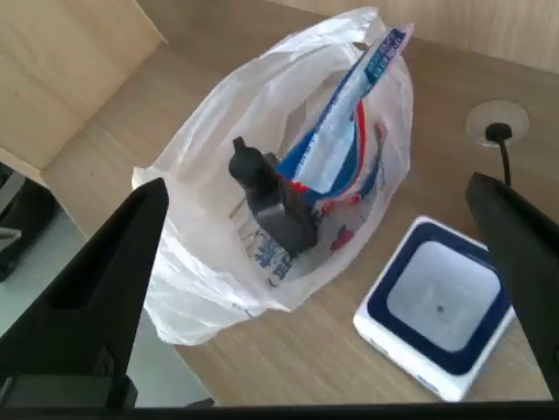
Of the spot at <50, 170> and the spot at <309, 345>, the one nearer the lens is the spot at <309, 345>.
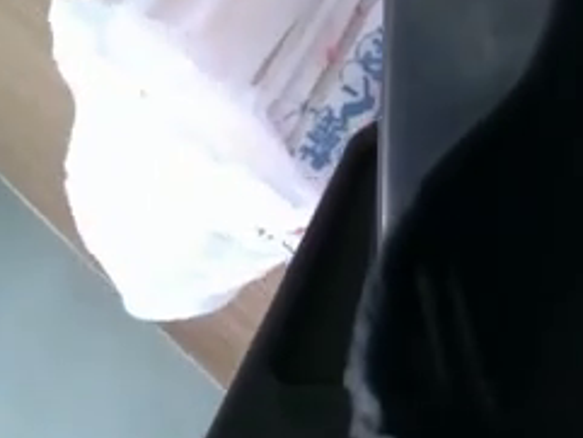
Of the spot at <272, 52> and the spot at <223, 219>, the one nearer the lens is the spot at <223, 219>.
